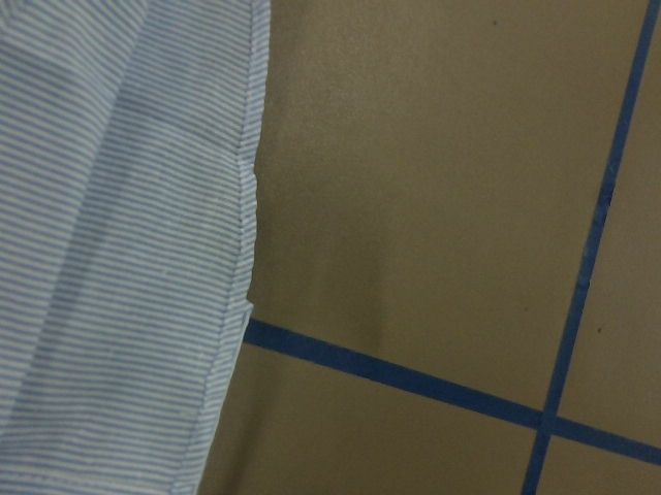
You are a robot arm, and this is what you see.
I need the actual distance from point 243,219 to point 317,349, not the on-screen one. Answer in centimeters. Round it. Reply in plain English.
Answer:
That's roughly 6 centimetres.
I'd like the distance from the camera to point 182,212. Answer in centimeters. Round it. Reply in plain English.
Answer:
The depth is 17 centimetres.
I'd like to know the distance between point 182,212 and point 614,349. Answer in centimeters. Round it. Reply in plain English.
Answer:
Around 25 centimetres, point to point.
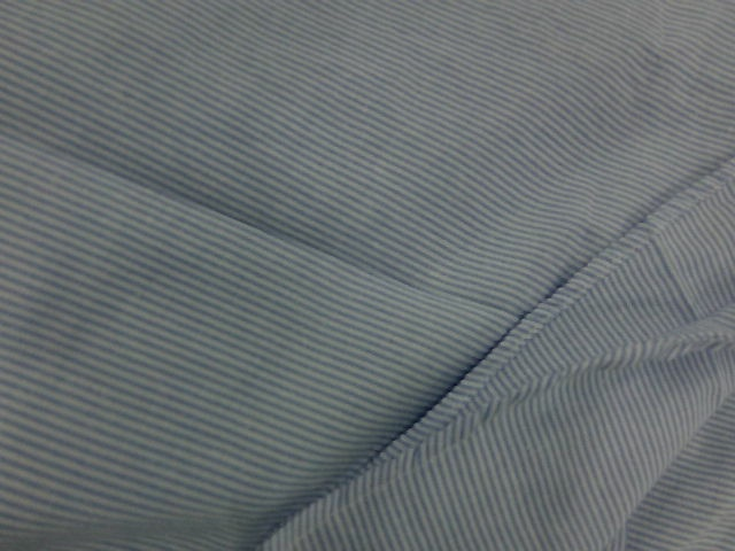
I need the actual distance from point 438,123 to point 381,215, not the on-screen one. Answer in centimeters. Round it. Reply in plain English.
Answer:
That's roughly 4 centimetres.
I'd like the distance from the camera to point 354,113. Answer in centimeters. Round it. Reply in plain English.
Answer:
The depth is 16 centimetres.
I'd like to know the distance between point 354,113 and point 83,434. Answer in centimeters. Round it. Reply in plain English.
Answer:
Around 12 centimetres, point to point.
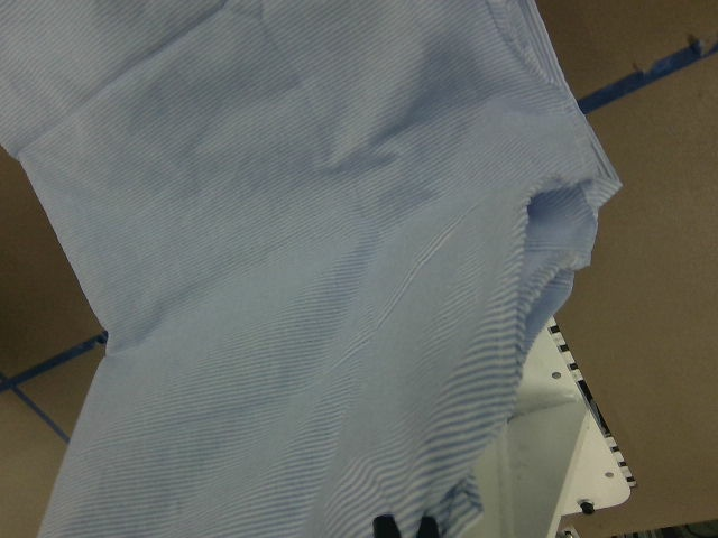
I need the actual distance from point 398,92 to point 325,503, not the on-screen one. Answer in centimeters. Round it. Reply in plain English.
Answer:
That's roughly 23 centimetres.
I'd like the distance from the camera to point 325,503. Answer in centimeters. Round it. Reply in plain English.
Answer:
The depth is 17 centimetres.
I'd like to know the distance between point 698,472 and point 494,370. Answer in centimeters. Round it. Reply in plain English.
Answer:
Around 39 centimetres, point to point.
